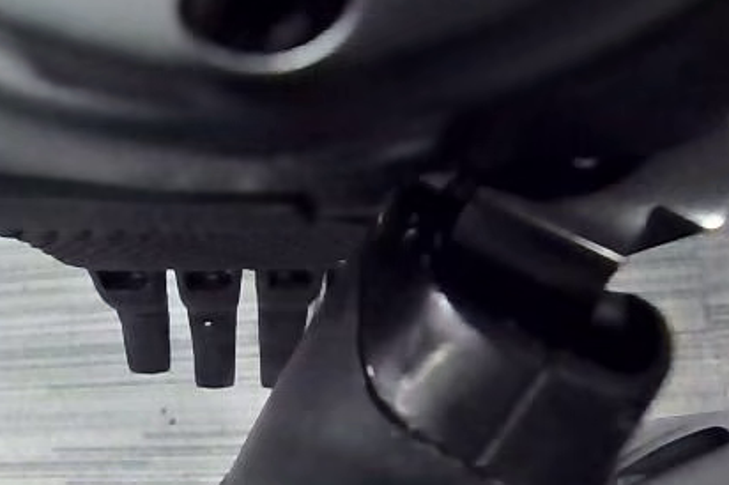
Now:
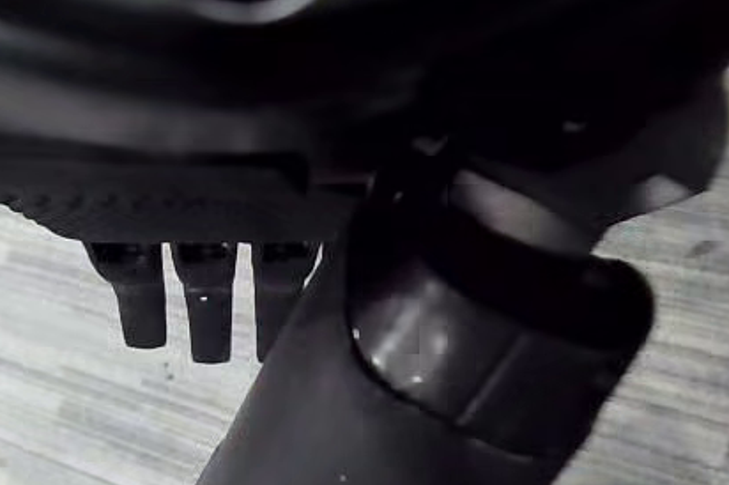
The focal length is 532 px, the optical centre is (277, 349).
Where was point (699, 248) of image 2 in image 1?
hidden
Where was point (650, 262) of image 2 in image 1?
hidden
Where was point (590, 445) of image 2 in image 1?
hidden
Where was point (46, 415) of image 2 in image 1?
out of view
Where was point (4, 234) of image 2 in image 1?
out of view
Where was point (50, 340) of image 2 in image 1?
[35, 427]
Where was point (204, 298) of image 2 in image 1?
moved
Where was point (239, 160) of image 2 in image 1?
on the gripper
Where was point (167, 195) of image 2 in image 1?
on the gripper
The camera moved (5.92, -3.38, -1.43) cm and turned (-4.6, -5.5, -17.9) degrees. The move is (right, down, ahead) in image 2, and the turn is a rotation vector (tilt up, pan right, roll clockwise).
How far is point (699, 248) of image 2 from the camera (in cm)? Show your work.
Match in image 1: hidden, so can't triangulate
Depth ≈ 57.3 cm
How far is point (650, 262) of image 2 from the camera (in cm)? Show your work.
Match in image 1: hidden, so can't triangulate
Depth ≈ 58.3 cm
